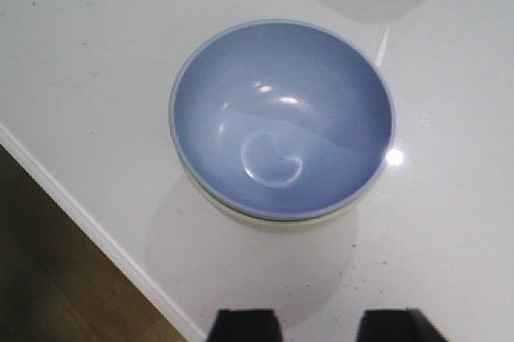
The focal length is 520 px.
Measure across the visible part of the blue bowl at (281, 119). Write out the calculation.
Physical span ≈ 13.4 cm
Edge pixels: (170, 120), (392, 120)
Span in pixels = 392 − 170 = 222 px
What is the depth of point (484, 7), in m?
0.459
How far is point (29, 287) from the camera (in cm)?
106.7
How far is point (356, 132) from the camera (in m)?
0.351
